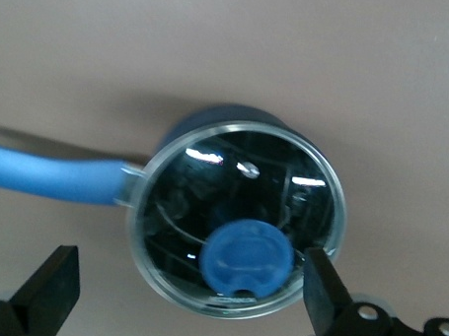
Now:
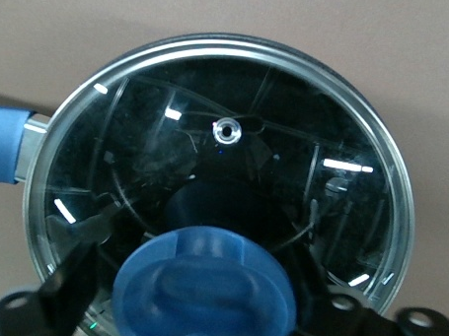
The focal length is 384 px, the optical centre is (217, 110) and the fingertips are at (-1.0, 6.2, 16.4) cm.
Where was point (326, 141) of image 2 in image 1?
[294, 167]
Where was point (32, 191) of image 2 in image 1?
[138, 212]
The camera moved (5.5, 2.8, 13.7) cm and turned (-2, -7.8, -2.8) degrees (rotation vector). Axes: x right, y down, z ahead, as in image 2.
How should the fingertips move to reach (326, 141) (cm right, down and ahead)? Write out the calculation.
In image 1: (294, 167)
Lens distortion: small
Corrected for the turn = (294, 167) rotated by (2, 7.8, 2.8) degrees = (347, 160)
Parallax in x = 347 - 326 = 21 px
Pixels from centre = 347 - 217 = 130 px
Depth = (focal length * move right - pixels from centre * move ahead) / parallax = (384 * 5.5 - 130 * 13.7) / 21 = (2112 - 1781) / 21 = 331 / 21 = 15.8 cm
Right of the camera = (x - centre x) * depth / focal length = (326 - 217) * 15.8 / 384 = 4.5 cm
Down from the camera = (y - centre y) * depth / focal length = (141 - 110) * 15.8 / 384 = 1.3 cm
Offset = (right, down, depth) - fingertips = (4.5, 1.3, 15.8) - (-1.0, 6.2, 16.4) = (5.5, -4.9, -0.6) cm
If I closed now, would that point be between the fingertips? no
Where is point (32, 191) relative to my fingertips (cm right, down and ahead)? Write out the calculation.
In image 1: (138, 212)
Lens distortion: small
Corrected for the turn = (138, 212) rotated by (2, 7.8, 2.8) degrees = (187, 193)
Parallax in x = 187 - 32 = 155 px
Pixels from centre = 187 - 217 = -30 px
Depth = (focal length * move right - pixels from centre * move ahead) / parallax = (384 * 5.5 - (-30) * 13.7) / 155 = (2112 - (-411)) / 155 = 2523 / 155 = 16.3 cm
Right of the camera = (x - centre x) * depth / focal length = (32 - 217) * 16.3 / 384 = -7.9 cm
Down from the camera = (y - centre y) * depth / focal length = (191 - 110) * 16.3 / 384 = 3.4 cm
Offset = (right, down, depth) - fingertips = (-7.9, 3.4, 16.3) - (-1.0, 6.2, 16.4) = (-6.9, -2.8, -0.1) cm
If I closed now, would that point be between the fingertips? no
